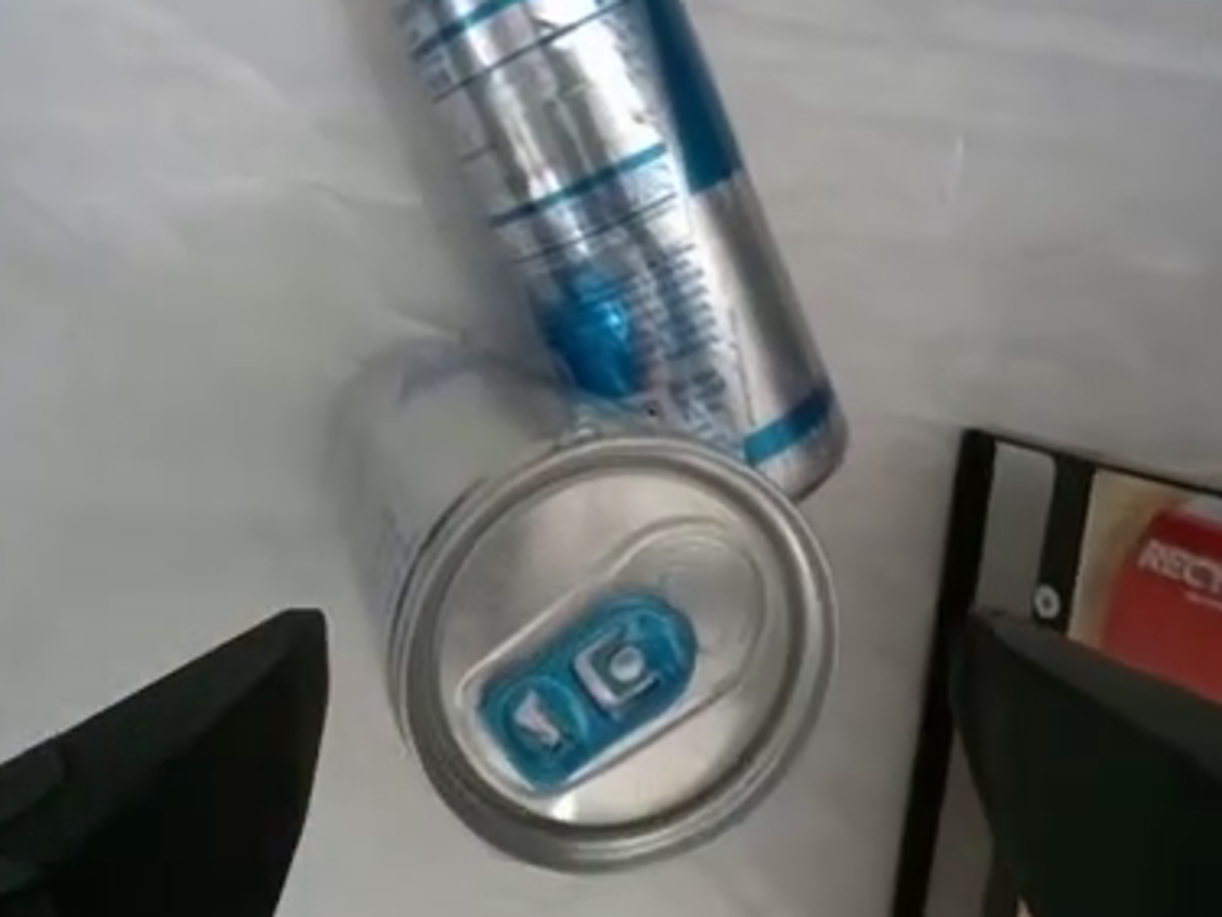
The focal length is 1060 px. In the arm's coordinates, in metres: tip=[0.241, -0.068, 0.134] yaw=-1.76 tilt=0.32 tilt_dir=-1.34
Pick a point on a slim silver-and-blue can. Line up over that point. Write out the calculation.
Slim silver-and-blue can: at (606, 648)
Going straight down, the gripper lands at: (588, 608)
Error right in the image ≈ 0.002 m
Error up in the image ≈ -0.005 m
Image right, in the arm's axes = (cos(yaw), sin(yaw)) = (cos(-1.76), sin(-1.76)) = (-0.188, -0.982)
Image up, in the arm's axes = (-sin(yaw), cos(yaw)) = (0.982, -0.188)
Move = error right × image right + error up × image up = 0.002 × (-0.188, -0.982) + (-0.005) × (0.982, -0.188) = (-0.005, -0.001) m
Goal = tip + move = (0.241, -0.068) + (-0.005, -0.001) = (0.236, -0.069) m
Length of the move = √((-0.005)² + (-0.001)²) = 0.005 m
Lined up before moving (within 0.02 m)? 0.005 < 0.02, so yes
